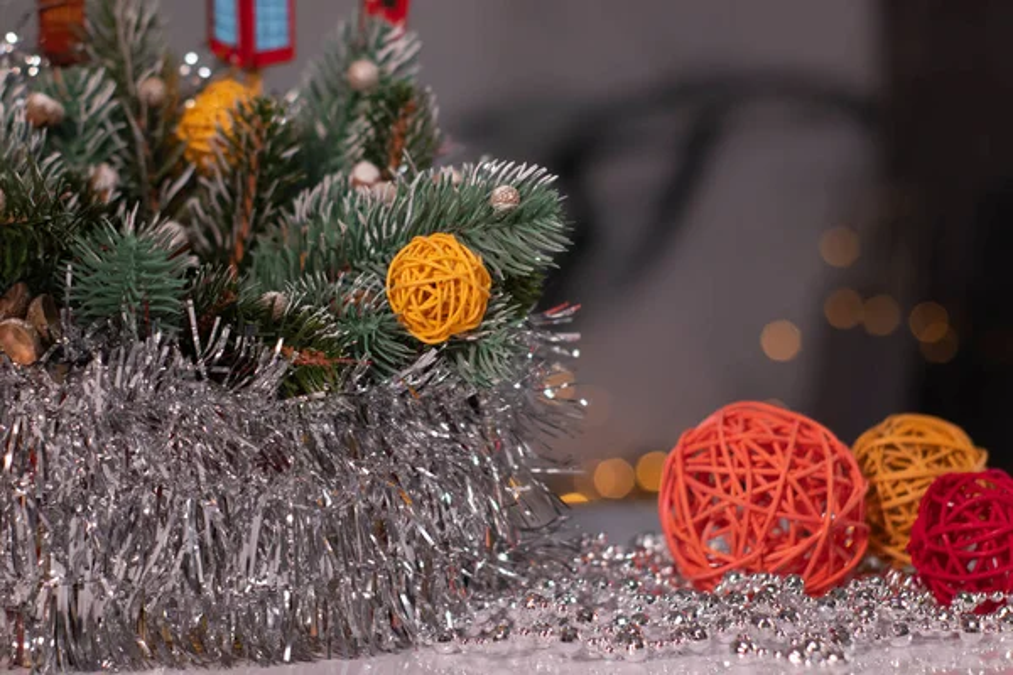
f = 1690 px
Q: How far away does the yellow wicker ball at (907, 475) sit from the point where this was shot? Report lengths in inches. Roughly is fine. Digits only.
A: 21
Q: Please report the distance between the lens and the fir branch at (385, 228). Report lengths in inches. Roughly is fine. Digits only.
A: 20
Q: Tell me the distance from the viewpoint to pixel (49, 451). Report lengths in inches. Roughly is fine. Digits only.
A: 18
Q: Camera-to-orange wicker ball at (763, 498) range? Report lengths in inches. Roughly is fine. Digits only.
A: 20
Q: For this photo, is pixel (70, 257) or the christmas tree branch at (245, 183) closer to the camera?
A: pixel (70, 257)
